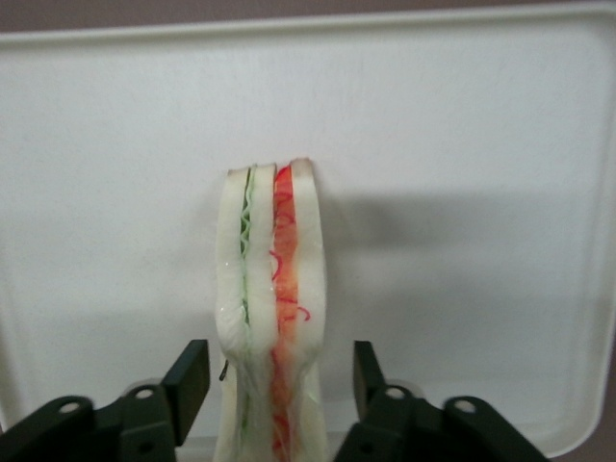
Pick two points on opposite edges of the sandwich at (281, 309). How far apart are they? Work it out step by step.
True size ≈ 4.6 cm
Endpoints: (216, 309), (325, 309)
Size in the image = 325 - 216 = 109 px
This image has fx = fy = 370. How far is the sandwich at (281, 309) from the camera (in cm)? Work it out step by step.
Depth = focal length * true size / size in the image = 370 * 4.6 / 109 = 15.6 cm
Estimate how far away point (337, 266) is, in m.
0.218
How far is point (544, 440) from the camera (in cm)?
24.7
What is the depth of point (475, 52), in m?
0.191
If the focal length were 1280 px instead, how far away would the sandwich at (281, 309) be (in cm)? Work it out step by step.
Depth = focal length * true size / size in the image = 1280 * 4.6 / 109 = 54.0 cm
